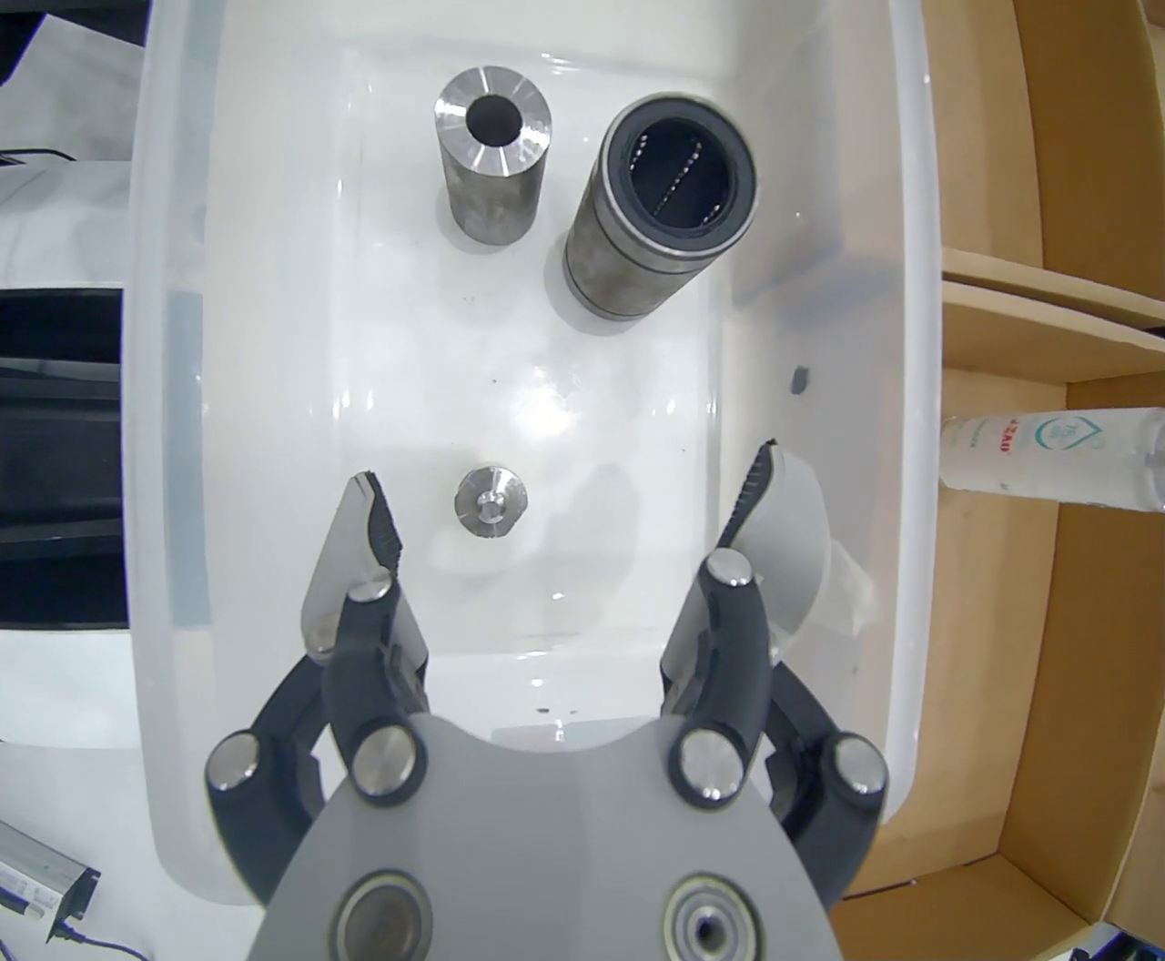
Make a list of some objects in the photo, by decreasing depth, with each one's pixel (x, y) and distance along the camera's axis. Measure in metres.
translucent plastic bin: [308, 310]; 0.179 m
hollow metal cylinder: [673, 185]; 0.151 m
hollow metal cylinder: [493, 125]; 0.145 m
small metal cylinder: [490, 500]; 0.141 m

